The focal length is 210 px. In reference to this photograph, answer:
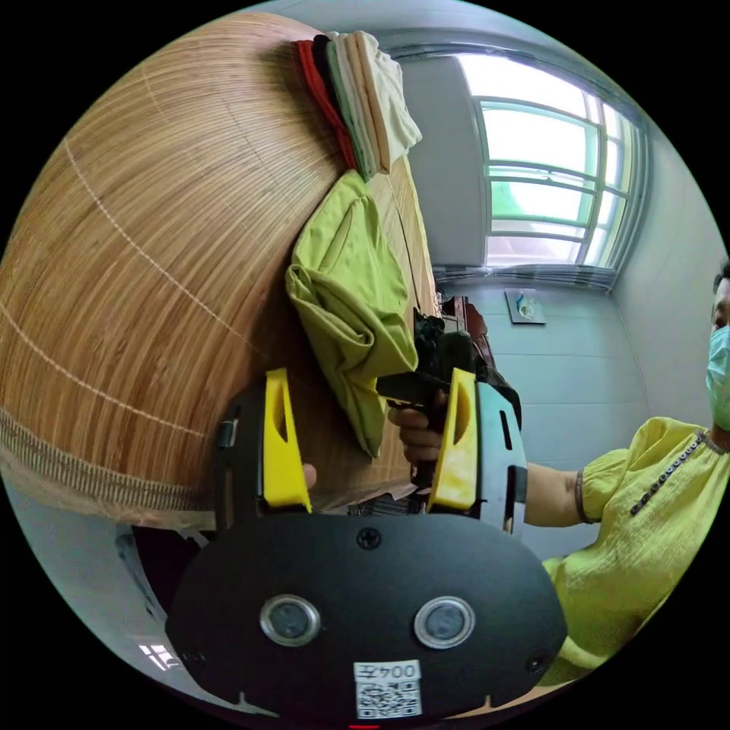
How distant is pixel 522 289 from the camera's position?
7.915 feet

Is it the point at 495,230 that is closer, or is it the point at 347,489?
the point at 347,489

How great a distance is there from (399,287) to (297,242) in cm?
33.6

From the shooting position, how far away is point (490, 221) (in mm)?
1820

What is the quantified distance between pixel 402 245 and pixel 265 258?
64.2 centimetres

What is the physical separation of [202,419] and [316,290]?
0.423 feet

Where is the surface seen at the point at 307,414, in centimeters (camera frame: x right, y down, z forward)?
(-6.1, 4.2, 21.0)

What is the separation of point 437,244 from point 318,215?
2.667m

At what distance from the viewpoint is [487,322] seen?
8.050ft

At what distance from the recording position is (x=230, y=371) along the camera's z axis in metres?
0.127

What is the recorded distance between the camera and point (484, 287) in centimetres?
263.2

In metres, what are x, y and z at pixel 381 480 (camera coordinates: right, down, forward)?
(0.029, 0.240, 0.444)

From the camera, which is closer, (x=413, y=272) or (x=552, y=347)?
(x=413, y=272)

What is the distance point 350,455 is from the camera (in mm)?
303

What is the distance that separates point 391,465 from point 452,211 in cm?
250.9

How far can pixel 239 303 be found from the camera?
13.1cm

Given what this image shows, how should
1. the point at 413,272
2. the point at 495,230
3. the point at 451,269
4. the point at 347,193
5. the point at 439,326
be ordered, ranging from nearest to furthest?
the point at 347,193
the point at 413,272
the point at 439,326
the point at 495,230
the point at 451,269

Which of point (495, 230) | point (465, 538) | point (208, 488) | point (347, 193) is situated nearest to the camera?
point (465, 538)

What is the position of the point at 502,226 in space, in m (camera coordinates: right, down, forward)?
(1.613, -1.757, 1.922)

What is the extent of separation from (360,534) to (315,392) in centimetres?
18.4

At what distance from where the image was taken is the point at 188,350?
9.7 centimetres

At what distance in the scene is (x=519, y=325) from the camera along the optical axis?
229.0 cm

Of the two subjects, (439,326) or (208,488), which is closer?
(208,488)
